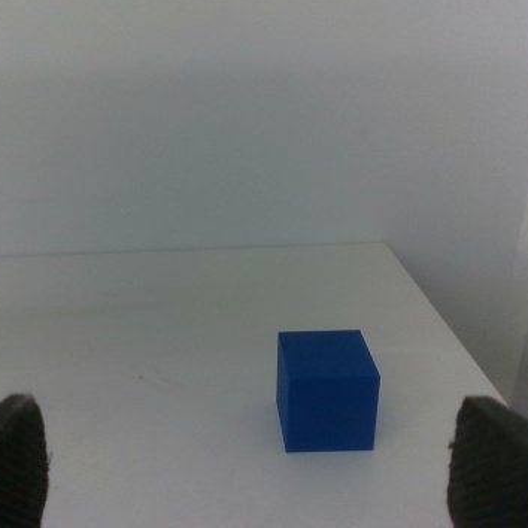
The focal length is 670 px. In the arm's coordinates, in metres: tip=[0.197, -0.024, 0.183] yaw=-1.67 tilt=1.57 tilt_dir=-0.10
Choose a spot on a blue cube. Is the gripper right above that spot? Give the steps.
Blue cube: at (327, 390)
Where the gripper would land: below the image
Gap right in the image: about 0.052 m
Gap up in the image: about 0.218 m
Image right, in the arm's axes = (cos(yaw), sin(yaw)) = (cos(-1.67), sin(-1.67)) = (-0.099, -0.995)
Image up, in the arm's axes = (-sin(yaw), cos(yaw)) = (0.995, -0.099)
Move = gap right * image right + gap up * image up = 0.052 * (-0.099, -0.995) + 0.218 * (0.995, -0.099) = (0.212, -0.073) m
New position = tip + move = (0.197, -0.024) + (0.212, -0.073) = (0.409, -0.097) m
Length of the move = sqrt(0.212^2 + (-0.073)^2) = 0.224 m
Lined up (within 0.02 m)? 0.224 >= 0.02, so no
